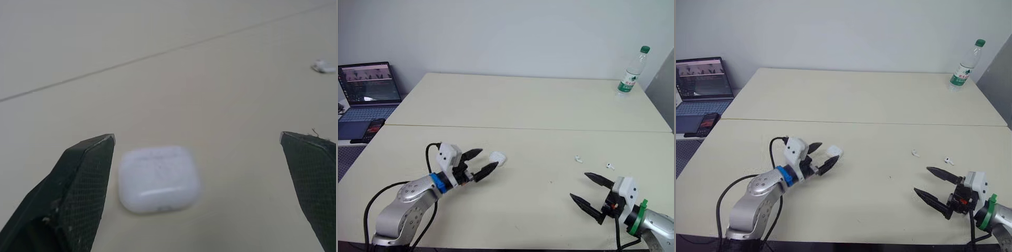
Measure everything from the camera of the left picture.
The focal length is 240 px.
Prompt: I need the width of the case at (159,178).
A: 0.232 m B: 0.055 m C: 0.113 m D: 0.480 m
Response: B: 0.055 m

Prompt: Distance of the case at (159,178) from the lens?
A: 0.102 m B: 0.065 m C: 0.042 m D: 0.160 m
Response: D: 0.160 m

